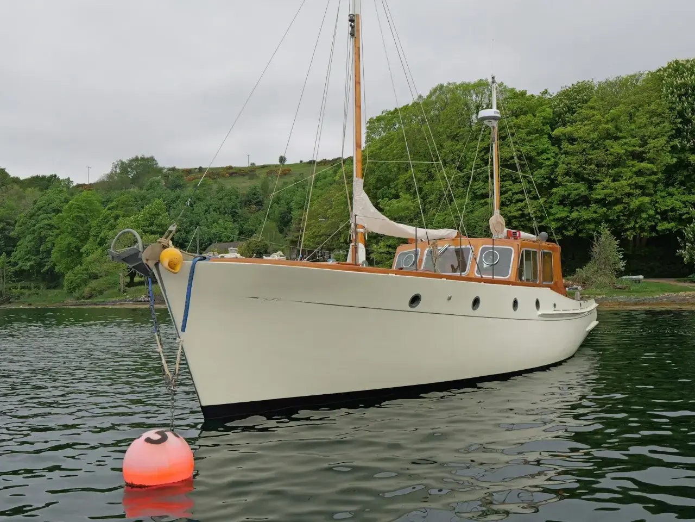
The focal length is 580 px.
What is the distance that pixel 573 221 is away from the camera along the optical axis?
4538cm

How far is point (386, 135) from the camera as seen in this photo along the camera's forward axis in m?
53.2

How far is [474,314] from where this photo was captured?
38.0 ft

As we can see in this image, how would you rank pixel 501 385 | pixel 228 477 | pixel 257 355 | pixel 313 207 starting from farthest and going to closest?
pixel 313 207
pixel 501 385
pixel 257 355
pixel 228 477

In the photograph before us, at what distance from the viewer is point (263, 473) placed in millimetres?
7234

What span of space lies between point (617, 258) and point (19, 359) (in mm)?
35838

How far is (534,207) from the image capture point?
1784 inches

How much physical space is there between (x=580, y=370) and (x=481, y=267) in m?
3.71

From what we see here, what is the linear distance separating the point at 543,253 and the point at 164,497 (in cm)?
1136

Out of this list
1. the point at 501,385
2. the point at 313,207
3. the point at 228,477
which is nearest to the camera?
the point at 228,477

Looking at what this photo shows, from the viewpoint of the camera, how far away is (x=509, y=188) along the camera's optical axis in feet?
149

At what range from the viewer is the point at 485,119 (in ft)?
57.6

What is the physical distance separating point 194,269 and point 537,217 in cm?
4071

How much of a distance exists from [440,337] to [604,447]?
3645 mm

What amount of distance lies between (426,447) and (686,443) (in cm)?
365

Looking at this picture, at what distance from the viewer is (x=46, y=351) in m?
21.0

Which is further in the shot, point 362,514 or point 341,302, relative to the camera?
point 341,302

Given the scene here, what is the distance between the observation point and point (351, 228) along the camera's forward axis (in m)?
12.2

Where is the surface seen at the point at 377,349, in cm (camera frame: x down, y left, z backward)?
(156, -52, -1027)

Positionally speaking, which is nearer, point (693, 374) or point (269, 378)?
point (269, 378)

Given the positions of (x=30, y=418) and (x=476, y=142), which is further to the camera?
(x=476, y=142)

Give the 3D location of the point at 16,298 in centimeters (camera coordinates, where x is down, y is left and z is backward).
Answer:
(461, 4098, -7219)

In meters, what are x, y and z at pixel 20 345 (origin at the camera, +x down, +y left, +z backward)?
(3.38, 13.18, -23.52)
